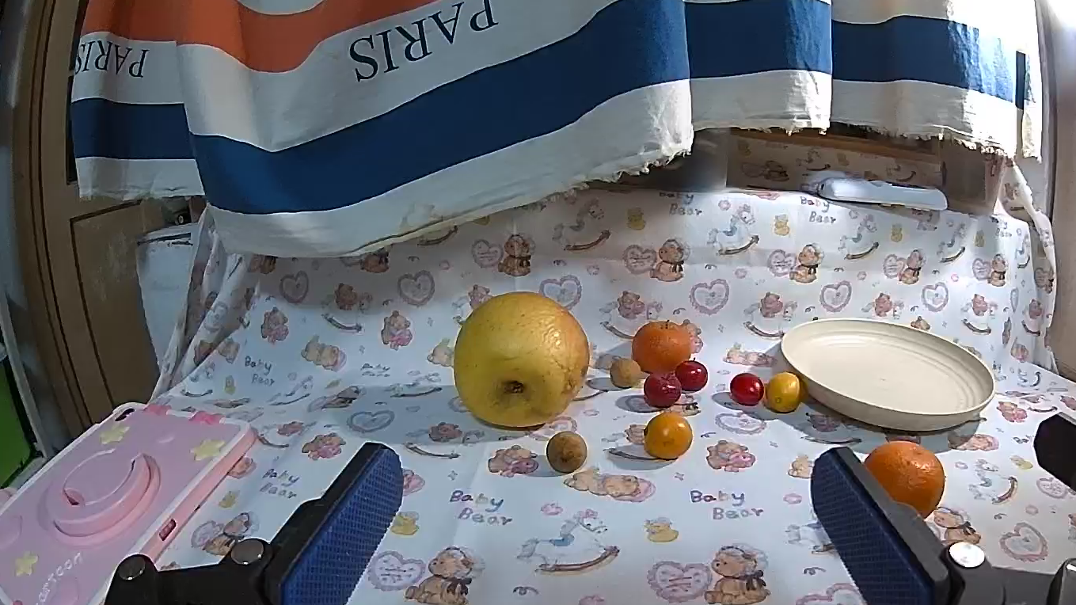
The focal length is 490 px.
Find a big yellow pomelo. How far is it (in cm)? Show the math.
Location: (521, 359)
Opposite edges: (453, 360), (590, 360)
Apparent span = 590 - 453 = 137 px
Physical span ≈ 8.7 cm
Distance from the camera = focal length · physical span / apparent span = 490 · 8.7 / 137 = 31.1 cm
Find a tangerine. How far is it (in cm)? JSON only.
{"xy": [663, 345], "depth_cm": 39.1}
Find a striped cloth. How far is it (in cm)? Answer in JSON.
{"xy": [527, 17], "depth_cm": 31.3}
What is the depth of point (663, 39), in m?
0.281
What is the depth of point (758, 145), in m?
0.525
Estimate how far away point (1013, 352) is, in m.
0.439
